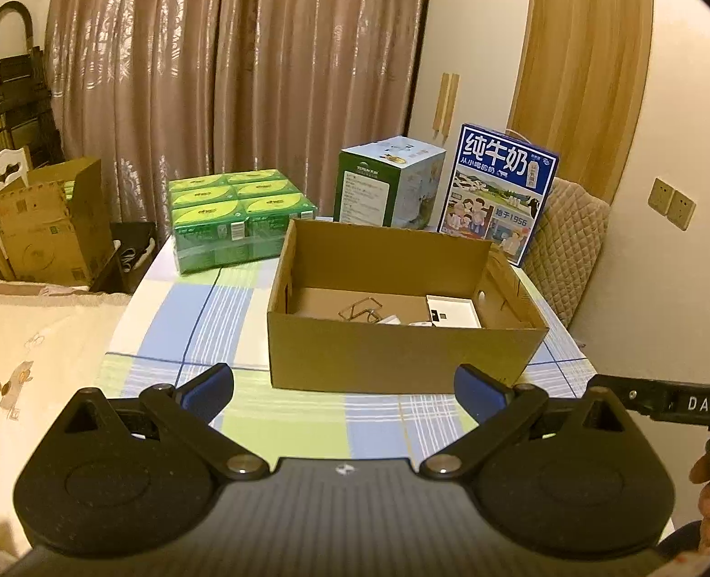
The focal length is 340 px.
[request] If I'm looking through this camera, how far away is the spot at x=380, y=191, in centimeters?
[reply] 58 cm
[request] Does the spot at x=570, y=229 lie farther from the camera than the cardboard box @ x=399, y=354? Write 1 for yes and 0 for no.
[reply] 1
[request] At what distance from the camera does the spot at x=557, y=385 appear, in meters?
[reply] 0.46 m
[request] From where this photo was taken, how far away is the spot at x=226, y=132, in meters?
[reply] 1.28 m
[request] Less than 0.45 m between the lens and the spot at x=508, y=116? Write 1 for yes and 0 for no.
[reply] 0
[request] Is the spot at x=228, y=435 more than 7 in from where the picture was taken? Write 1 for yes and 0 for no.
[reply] 1
